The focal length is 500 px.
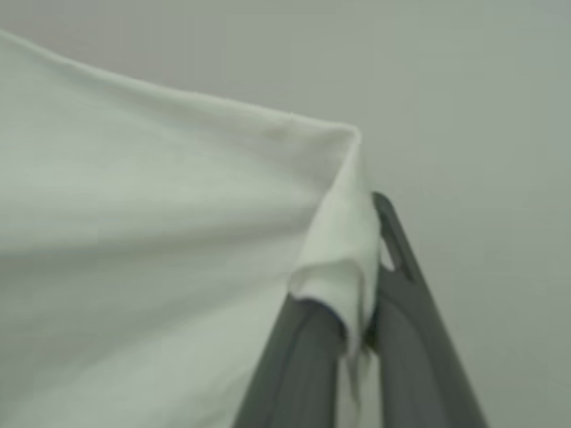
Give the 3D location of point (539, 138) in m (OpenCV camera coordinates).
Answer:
(0.160, -0.048, 0.286)

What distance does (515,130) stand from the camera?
0.937ft

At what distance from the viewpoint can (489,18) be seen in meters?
0.265

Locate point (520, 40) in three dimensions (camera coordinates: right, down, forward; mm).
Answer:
(140, -103, 268)

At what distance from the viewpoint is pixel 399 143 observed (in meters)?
0.292

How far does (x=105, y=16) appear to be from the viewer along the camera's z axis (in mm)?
278

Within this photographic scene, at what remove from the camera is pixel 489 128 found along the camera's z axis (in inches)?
11.26

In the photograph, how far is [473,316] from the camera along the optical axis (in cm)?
32.8

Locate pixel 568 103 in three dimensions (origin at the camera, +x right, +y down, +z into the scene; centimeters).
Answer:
(17.6, -6.8, 27.8)

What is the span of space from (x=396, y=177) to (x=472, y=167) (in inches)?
1.93

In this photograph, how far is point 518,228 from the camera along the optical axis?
0.307 meters

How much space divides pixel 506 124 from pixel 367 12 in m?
0.109

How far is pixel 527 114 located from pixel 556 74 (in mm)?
29

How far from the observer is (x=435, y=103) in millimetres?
283

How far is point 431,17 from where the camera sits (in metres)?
0.267

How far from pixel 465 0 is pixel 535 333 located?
0.759 feet
